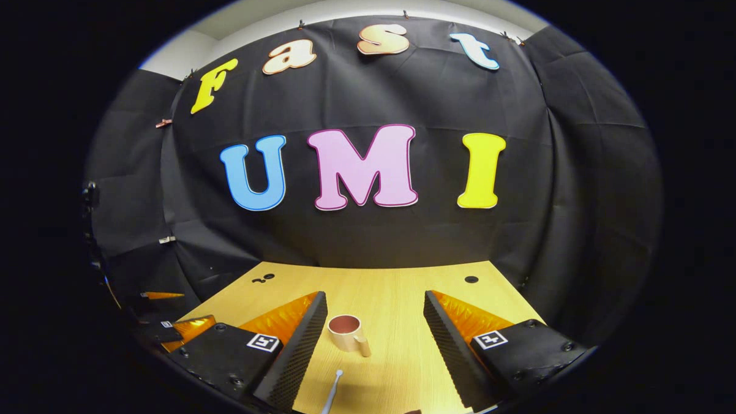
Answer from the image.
1. Which sits further from the lens, point (x=226, y=245) or point (x=411, y=345)?
Probably point (x=226, y=245).
2. Depth estimate for point (x=498, y=285), please.
I'd estimate 54.6 centimeters.
3. distance camera point (x=233, y=125)
It's 56.6 centimeters away.
4. 25 centimeters: is point (x=397, y=129) farther than that from the camera? Write 1 for yes and 0 for no.
1
5. Estimate the distance from the camera to point (x=485, y=209).
Around 63.2 centimeters.
